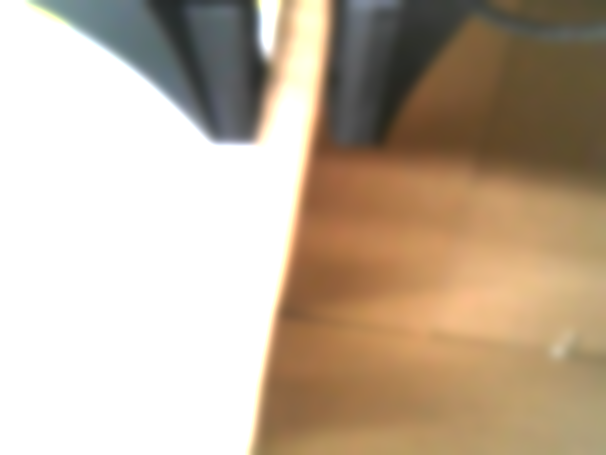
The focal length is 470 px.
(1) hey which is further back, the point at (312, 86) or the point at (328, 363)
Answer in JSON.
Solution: {"answer": "point at (328, 363)"}
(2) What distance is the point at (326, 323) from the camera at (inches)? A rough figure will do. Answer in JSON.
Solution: {"answer_in": 13}
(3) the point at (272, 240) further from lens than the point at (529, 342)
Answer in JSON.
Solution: {"answer": false}
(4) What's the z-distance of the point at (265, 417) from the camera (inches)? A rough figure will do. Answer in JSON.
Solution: {"answer_in": 8}
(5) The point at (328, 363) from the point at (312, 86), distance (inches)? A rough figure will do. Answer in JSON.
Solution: {"answer_in": 8}
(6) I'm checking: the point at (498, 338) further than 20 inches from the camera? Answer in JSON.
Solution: {"answer": false}
